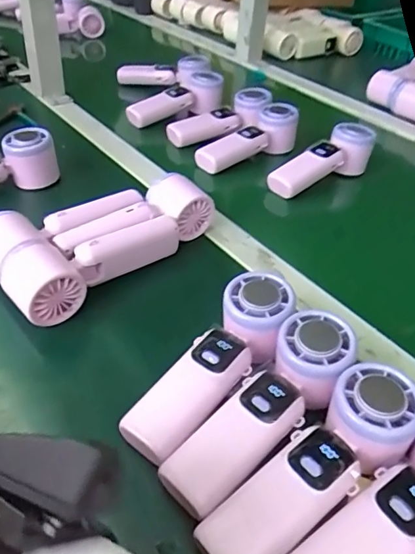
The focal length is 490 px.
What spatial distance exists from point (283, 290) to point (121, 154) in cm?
45.3

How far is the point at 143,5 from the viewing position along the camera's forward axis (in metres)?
1.232

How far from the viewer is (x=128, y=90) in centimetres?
89.9

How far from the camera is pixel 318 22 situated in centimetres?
112.7

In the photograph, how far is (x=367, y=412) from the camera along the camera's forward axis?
0.313m

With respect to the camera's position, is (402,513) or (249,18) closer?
(402,513)

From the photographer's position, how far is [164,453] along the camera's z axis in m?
0.317

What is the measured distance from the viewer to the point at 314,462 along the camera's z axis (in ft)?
0.985

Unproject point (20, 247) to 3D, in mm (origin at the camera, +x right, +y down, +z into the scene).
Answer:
(-161, -25, 420)

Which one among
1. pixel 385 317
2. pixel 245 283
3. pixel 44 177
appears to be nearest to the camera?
pixel 245 283

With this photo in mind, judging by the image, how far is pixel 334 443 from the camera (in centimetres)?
30.9

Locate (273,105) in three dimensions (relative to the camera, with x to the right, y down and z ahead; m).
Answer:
(0.096, -0.249, 0.711)

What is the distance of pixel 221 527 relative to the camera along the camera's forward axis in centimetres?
28.4

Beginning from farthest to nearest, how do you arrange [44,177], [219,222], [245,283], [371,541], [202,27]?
[202,27]
[44,177]
[219,222]
[245,283]
[371,541]

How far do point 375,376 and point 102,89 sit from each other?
1.076 metres

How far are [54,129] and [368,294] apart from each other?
0.539 m

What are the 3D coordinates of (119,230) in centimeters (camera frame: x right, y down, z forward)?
(-8.3, -4.4, 46.4)

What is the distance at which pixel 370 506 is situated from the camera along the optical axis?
0.285 m

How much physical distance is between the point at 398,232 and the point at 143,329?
0.455 m

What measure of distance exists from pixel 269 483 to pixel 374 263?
52.6 cm

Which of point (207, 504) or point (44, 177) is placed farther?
point (44, 177)

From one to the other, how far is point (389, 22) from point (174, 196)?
3.148ft

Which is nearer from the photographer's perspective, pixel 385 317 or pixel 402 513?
pixel 402 513
